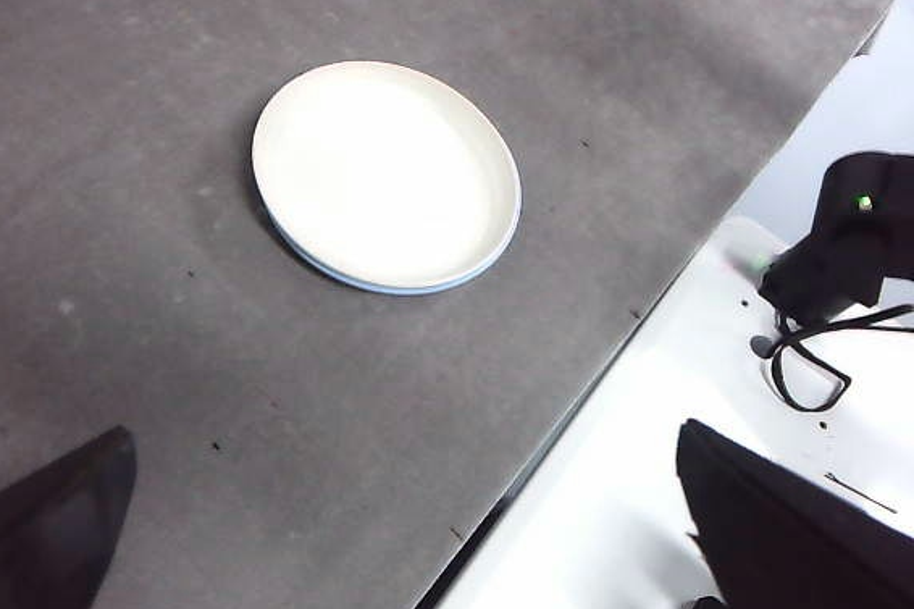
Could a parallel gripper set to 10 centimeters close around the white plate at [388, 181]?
no
